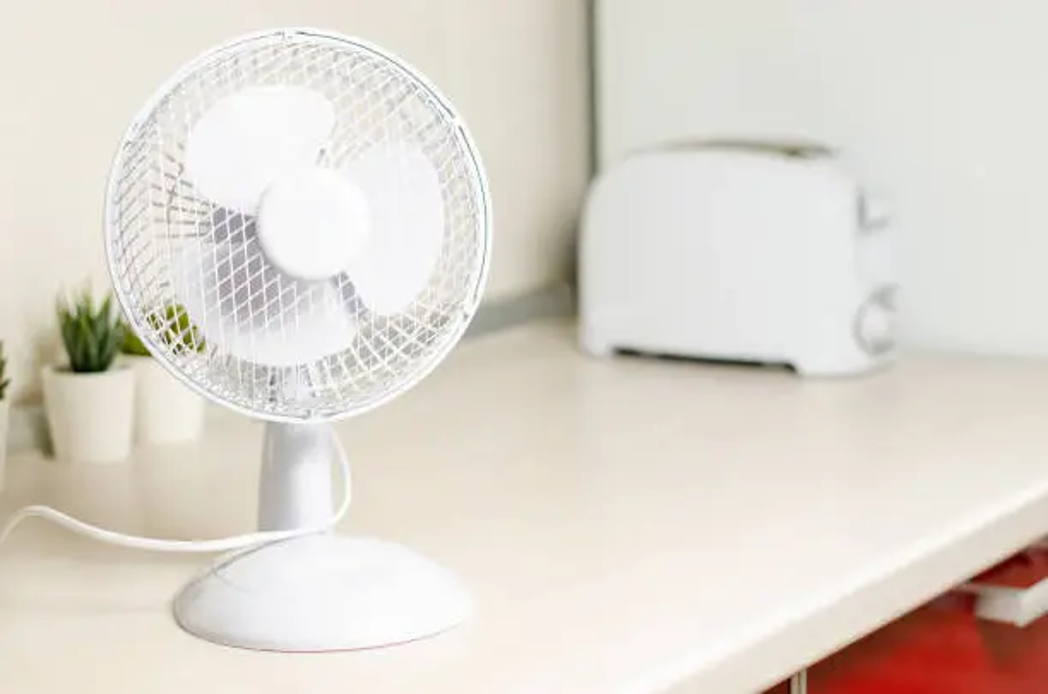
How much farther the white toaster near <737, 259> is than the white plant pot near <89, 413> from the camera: 0.30 m.
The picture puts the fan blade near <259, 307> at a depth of 1.49 m.
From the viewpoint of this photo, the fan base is 1.49 m away.
